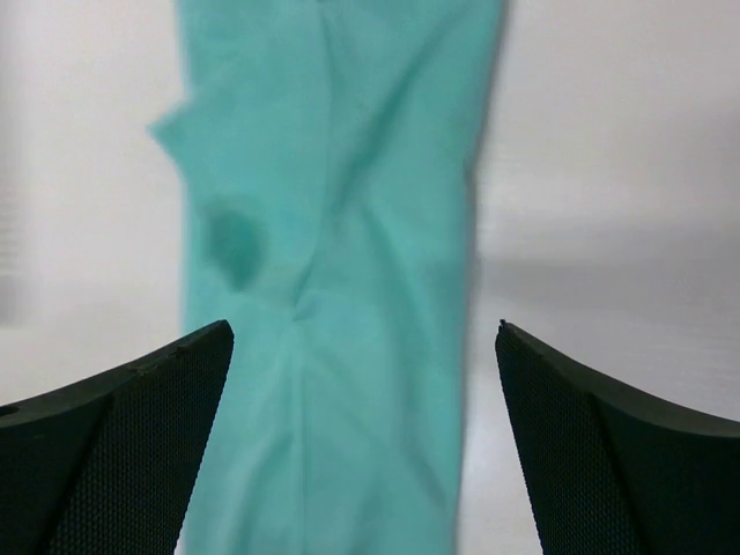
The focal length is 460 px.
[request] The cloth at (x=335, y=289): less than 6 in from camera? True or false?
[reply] false
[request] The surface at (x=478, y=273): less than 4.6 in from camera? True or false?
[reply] false
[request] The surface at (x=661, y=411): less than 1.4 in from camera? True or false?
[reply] false
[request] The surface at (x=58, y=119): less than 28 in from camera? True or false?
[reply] true
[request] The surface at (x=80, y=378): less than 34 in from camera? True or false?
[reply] true
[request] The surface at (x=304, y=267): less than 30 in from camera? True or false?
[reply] true
